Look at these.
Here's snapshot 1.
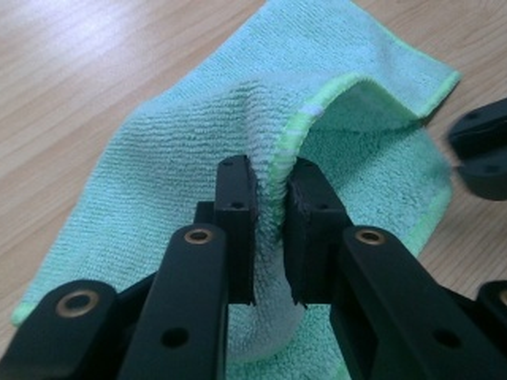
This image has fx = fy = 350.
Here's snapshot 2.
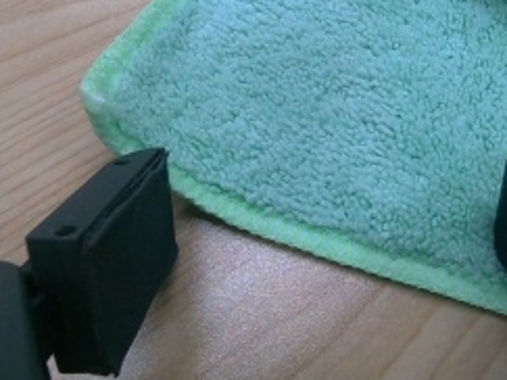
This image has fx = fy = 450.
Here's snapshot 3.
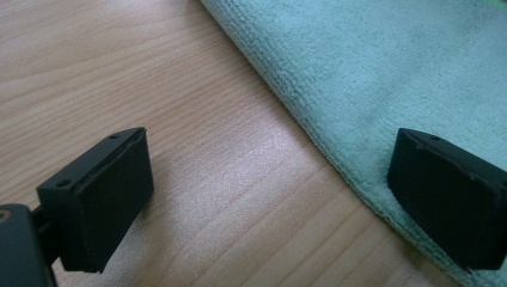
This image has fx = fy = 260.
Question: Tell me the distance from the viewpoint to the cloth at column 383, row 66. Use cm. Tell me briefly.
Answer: Close to 10.6 centimeters.

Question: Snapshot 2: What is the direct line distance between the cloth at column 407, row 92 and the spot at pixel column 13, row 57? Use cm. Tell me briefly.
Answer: approx 10.6 centimeters

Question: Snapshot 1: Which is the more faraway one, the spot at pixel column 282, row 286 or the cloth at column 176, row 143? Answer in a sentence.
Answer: The farther one is the cloth at column 176, row 143.

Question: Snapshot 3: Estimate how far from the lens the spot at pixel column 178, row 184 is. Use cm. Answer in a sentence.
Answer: It's roughly 9.8 centimeters from the lens.

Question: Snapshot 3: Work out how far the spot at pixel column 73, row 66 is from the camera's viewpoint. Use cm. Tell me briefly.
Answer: Somewhere near 11.8 centimeters.

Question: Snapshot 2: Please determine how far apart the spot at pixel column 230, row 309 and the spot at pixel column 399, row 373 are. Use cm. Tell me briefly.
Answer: About 3.8 centimeters.

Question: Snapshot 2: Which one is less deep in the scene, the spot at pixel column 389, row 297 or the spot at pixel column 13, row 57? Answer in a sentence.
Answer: The spot at pixel column 389, row 297 is in front.

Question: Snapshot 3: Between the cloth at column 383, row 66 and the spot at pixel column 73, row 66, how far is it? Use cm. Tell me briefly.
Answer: Roughly 13.7 centimeters in a straight line.

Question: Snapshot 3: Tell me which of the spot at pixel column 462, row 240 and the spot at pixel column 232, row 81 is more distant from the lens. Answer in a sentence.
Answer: The spot at pixel column 232, row 81 lies farther out.

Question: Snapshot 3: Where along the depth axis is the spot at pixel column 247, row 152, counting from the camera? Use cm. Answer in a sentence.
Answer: It's 10.4 centimeters away.

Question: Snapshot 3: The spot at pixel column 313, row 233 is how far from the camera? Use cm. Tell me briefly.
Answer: 9.2 centimeters, roughly.

